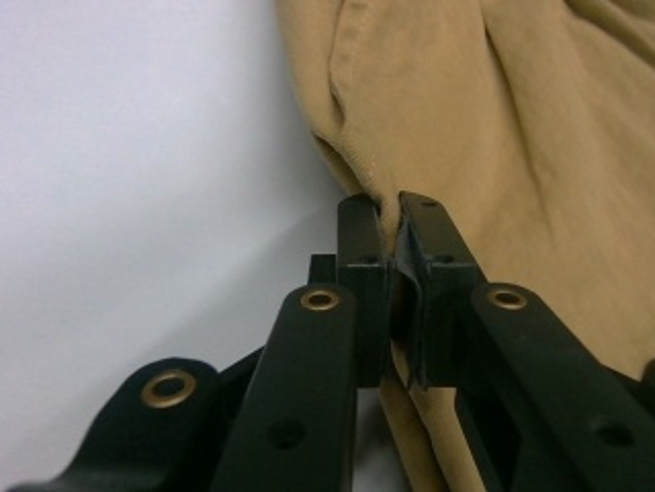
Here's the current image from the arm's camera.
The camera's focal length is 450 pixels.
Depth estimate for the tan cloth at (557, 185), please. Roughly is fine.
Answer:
About 12 centimeters from the camera.
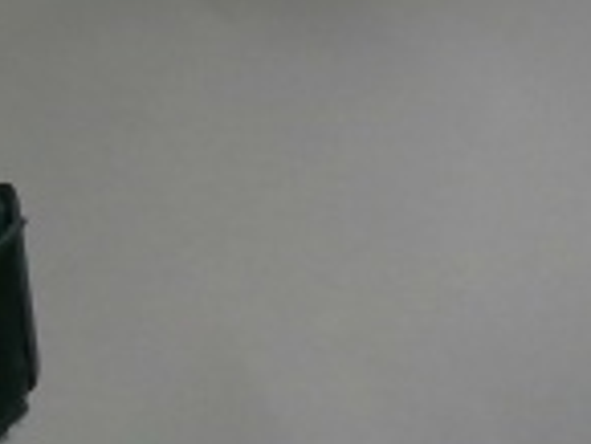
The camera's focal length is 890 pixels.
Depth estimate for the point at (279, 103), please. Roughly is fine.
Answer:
About 24 centimeters from the camera.
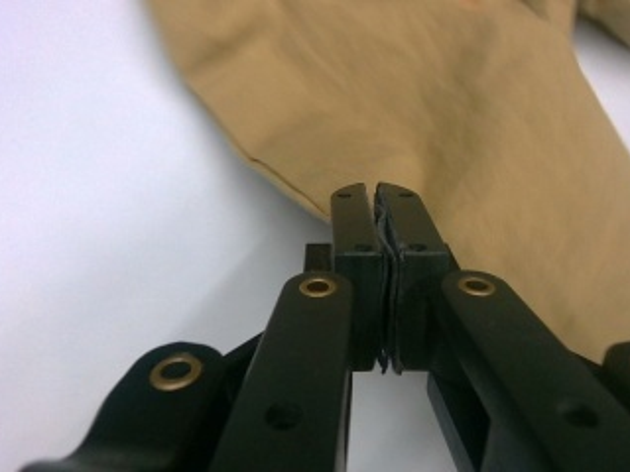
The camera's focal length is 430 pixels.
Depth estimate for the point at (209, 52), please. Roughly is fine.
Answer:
About 18 centimeters from the camera.
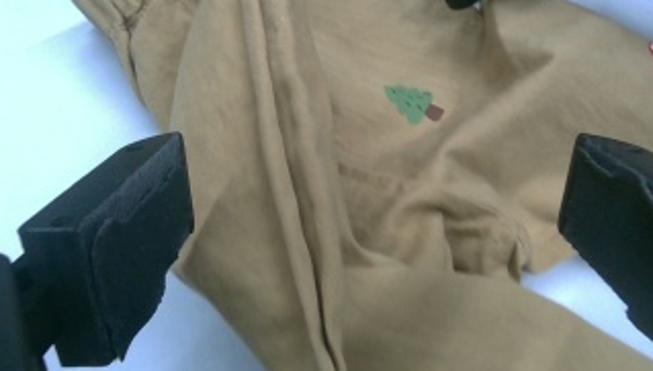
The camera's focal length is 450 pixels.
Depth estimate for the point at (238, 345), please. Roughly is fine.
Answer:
About 16 centimeters from the camera.
